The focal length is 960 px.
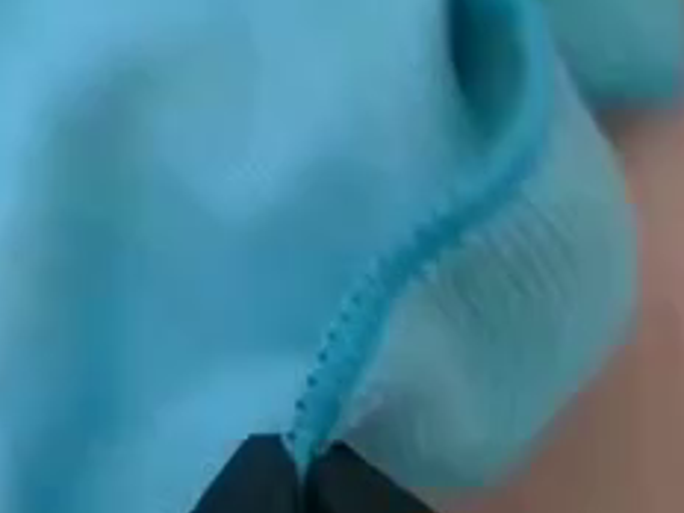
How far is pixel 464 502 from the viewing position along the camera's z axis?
0.563ft

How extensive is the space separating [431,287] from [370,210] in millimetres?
28

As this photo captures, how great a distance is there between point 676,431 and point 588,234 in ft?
0.167

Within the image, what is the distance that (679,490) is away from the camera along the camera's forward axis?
0.542 feet

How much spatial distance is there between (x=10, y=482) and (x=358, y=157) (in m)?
0.081

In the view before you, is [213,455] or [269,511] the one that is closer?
[269,511]

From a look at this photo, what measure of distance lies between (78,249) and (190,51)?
3.9cm

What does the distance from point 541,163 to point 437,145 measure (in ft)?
0.068

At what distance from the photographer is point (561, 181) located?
13.1cm

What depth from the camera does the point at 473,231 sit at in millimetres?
126

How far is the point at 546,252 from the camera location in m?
0.131

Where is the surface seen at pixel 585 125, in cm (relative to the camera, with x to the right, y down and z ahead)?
(3.3, -1.8, 13.8)

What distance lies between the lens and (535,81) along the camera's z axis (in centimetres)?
13.6

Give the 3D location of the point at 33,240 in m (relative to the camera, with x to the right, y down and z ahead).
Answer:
(-0.053, -0.003, 0.160)

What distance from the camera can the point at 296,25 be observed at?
15.3cm

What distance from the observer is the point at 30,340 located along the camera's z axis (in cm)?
16.1

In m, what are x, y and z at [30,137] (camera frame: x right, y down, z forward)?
(-0.054, -0.021, 0.160)

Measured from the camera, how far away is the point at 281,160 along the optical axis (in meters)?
0.153

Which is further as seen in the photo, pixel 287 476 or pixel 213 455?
pixel 213 455

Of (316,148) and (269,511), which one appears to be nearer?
(269,511)
